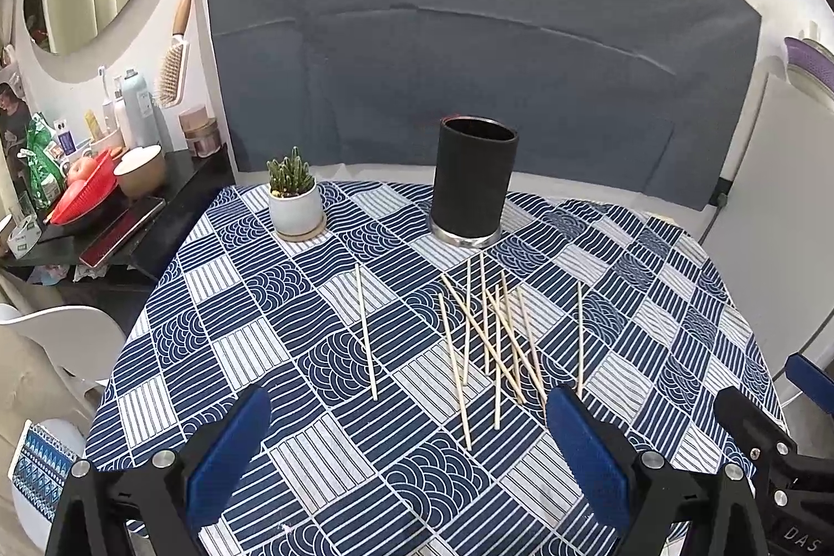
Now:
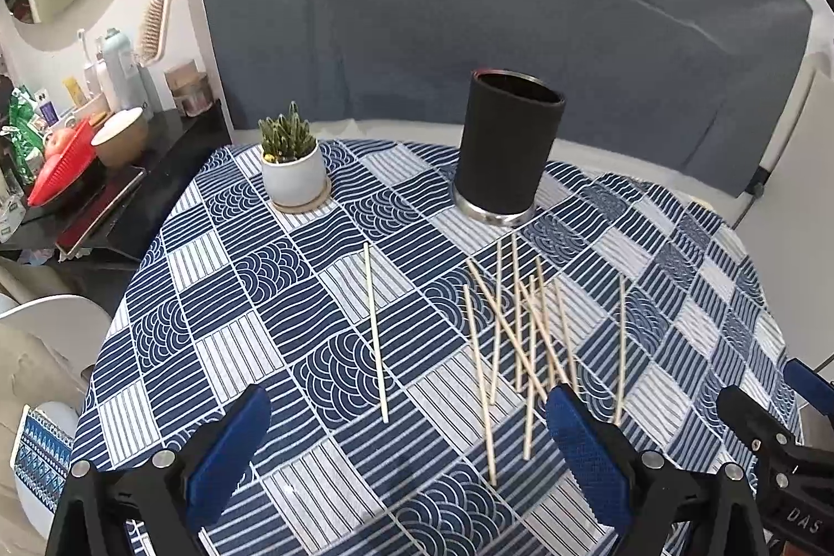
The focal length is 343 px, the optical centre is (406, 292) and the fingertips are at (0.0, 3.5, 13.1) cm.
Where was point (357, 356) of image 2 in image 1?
[351, 350]
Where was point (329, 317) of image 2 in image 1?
[327, 320]
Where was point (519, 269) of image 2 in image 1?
[486, 281]
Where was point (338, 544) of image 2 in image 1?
[335, 503]
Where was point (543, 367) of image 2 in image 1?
[508, 355]
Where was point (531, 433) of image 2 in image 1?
[500, 408]
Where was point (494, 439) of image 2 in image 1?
[468, 412]
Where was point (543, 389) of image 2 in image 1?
[509, 373]
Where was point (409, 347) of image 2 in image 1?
[394, 342]
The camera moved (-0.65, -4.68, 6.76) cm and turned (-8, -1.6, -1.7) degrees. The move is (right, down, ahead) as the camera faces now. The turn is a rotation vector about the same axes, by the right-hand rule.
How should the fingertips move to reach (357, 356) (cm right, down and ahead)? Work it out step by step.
In image 1: (351, 350)
Lens distortion: small
With the camera's turn undone = (351, 350) rotated by (8, 1.6, 1.7) degrees = (360, 300)
Disparity in y = 300 - 356 = -56 px
Pixels from centre = 300 - 292 = 8 px
Depth = (focal length * move down - pixels from centre * move ahead) / disparity = (343 * (-4.68) - 8 * 6.76) / (-56) = (-1605.24 - 54.08) / (-56) = -1659.32 / (-56) = 29.6 cm
Right of the camera ~ -4.3 cm
Down from the camera ~ 5.7 cm
Offset = (right, down, depth) - fingertips = (-4.3, 5.7, 29.6) - (0.0, 3.5, 13.1) = (-4.3, 2.2, 16.5) cm
Would the fingertips close on that exact spot? no
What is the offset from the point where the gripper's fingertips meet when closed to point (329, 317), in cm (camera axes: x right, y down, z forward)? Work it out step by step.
In image 1: (327, 320)
Lens distortion: small
With the camera's turn undone = (327, 320) rotated by (8, 1.6, 1.7) degrees = (337, 270)
Disparity in y = 270 - 317 = -47 px
Pixels from centre = 270 - 292 = -22 px
Depth = (focal length * move down - pixels from centre * move ahead) / disparity = (343 * (-4.68) - (-22) * 6.76) / (-47) = (-1605.24 - (-148.72)) / (-47) = -1456.52 / (-47) = 31.0 cm
Right of the camera ~ -7.1 cm
Down from the camera ~ 2.4 cm
Offset = (right, down, depth) - fingertips = (-7.1, 2.4, 31.0) - (0.0, 3.5, 13.1) = (-7.1, -1.1, 17.9) cm
Would the fingertips close on that exact spot? no
